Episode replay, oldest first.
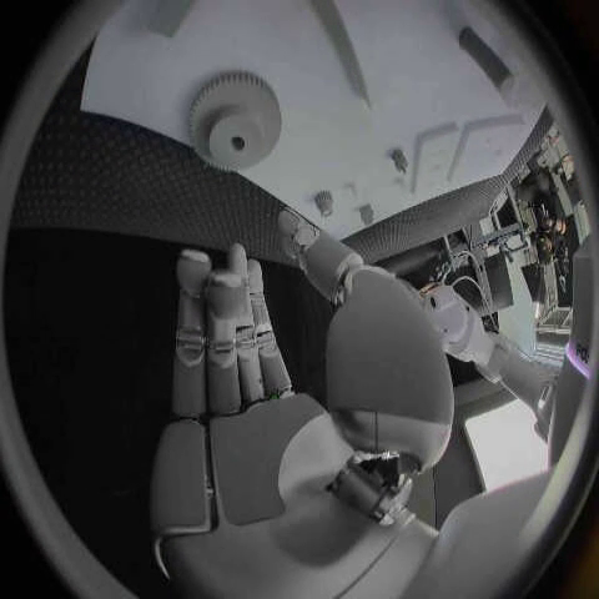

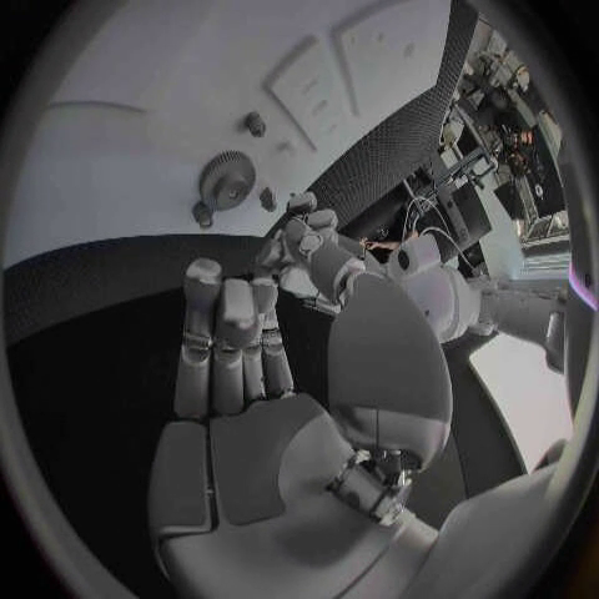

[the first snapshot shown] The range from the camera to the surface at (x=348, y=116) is 0.099 m.
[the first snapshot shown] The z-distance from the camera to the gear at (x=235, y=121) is 0.071 m.
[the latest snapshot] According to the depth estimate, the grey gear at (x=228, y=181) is 0.138 m from the camera.
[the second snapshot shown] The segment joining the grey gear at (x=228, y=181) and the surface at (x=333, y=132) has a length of 0.140 m.
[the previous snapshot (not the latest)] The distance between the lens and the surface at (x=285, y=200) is 0.186 m.
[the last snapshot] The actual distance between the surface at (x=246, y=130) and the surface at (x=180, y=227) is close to 0.117 m.
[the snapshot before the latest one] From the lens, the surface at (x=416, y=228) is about 0.373 m away.
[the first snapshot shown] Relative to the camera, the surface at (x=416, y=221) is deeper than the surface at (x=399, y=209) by 0.068 m.
